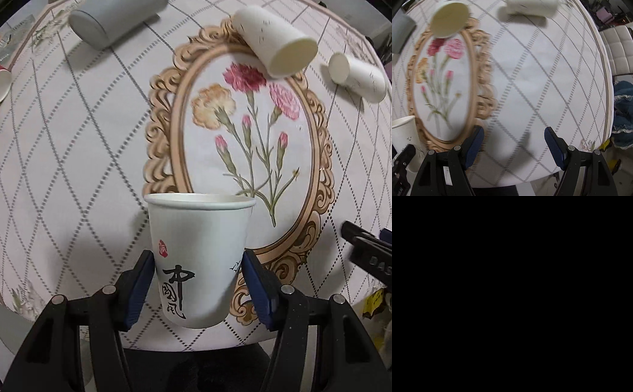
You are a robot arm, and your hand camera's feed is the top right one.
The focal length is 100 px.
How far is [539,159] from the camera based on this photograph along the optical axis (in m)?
0.166

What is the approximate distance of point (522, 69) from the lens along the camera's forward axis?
15.7 cm

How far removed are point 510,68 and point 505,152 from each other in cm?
14.3

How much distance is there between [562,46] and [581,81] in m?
0.086

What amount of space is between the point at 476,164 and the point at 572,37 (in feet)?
1.138

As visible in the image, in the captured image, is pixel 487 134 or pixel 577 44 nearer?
pixel 487 134

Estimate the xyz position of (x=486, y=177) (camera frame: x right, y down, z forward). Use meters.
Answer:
(-0.056, 0.167, 0.152)

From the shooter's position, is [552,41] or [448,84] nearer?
[448,84]

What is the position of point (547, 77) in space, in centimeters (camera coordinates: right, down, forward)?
(6.1, -3.7, 16.3)

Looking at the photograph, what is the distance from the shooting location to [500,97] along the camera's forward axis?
153 mm

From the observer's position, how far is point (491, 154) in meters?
0.154

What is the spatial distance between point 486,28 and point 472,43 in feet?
0.130

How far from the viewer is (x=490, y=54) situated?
14.9 cm

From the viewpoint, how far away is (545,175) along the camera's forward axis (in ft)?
0.560

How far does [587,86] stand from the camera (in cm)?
17.8

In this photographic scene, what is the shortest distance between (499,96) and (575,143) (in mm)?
199

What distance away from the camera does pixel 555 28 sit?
0.538ft

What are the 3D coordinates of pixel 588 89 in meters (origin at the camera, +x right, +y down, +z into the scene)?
(0.176, -0.021, 0.178)

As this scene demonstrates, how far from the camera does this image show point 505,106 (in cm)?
15.5

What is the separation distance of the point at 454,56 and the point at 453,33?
0.050 meters
